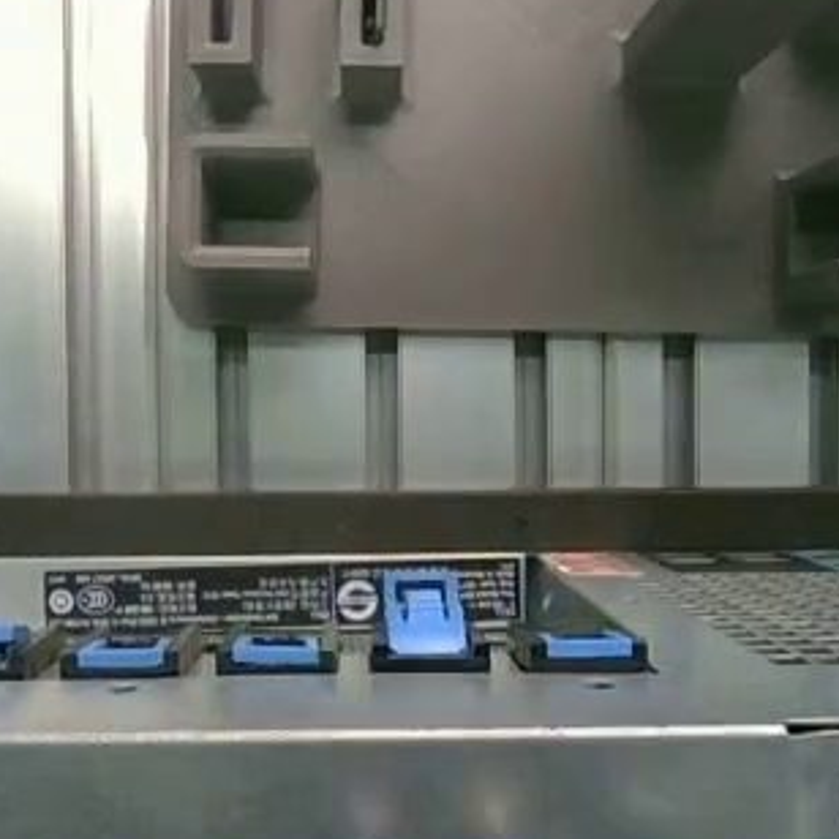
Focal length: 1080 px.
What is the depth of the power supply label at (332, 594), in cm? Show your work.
True size ≈ 11.9 cm
Endpoints: (47, 603), (523, 588)
Size in pixels = √((523 − 47)² + (603 − 588)²) = 476 px
Distance = focal length × true size / size in pixels = 1080 × 11.9 / 476 = 27.0 cm
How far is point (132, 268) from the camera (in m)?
0.285
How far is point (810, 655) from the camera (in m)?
0.154
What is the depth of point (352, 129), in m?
0.281
